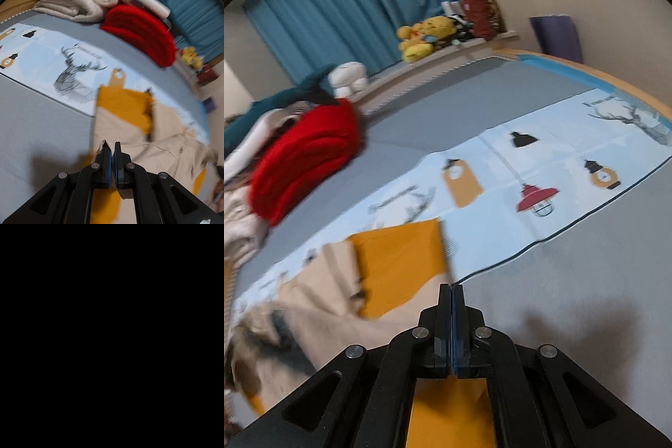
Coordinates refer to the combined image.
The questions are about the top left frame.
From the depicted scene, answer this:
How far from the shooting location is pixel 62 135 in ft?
0.66

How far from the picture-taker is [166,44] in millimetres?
501

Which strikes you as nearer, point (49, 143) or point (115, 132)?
point (49, 143)

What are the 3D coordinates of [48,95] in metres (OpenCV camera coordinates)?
(-0.152, -0.041, 0.219)

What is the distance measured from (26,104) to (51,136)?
3.87 inches

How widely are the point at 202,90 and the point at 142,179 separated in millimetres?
1794

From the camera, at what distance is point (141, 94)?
1.126 ft

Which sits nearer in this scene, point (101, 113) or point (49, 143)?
point (49, 143)

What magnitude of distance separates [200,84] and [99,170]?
5.694ft

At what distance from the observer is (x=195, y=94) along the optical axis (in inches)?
43.20

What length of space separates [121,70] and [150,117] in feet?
0.72

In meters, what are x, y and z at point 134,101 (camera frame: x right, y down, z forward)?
(0.071, -0.032, 0.330)

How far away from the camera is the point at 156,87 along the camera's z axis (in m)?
0.50

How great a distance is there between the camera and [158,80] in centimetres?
56.0

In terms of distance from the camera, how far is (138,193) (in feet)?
0.16

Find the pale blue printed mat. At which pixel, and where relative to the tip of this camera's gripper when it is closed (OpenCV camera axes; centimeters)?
[41,58], offset (-21.9, -21.0, 11.8)

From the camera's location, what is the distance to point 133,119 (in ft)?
0.99

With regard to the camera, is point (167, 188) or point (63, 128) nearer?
point (167, 188)
